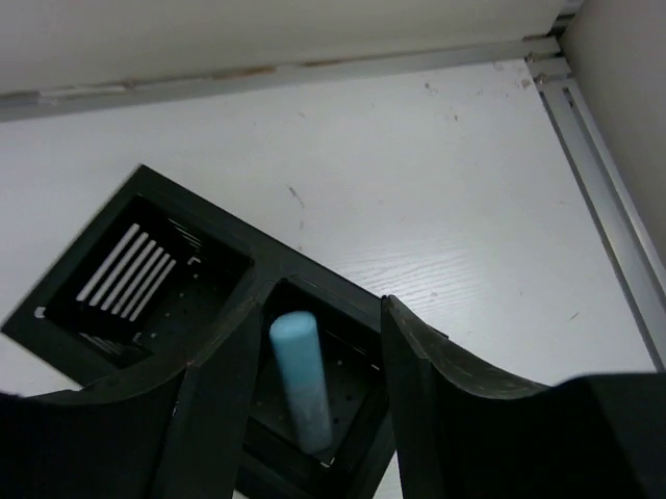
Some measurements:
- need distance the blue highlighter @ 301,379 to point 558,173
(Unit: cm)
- 31.3 cm
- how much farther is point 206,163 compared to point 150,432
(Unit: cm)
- 30.9 cm
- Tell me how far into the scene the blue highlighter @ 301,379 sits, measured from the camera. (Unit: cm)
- 21.2 cm
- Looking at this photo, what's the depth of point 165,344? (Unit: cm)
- 29.3 cm
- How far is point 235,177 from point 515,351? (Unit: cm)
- 27.6 cm
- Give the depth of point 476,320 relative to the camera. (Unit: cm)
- 33.0 cm
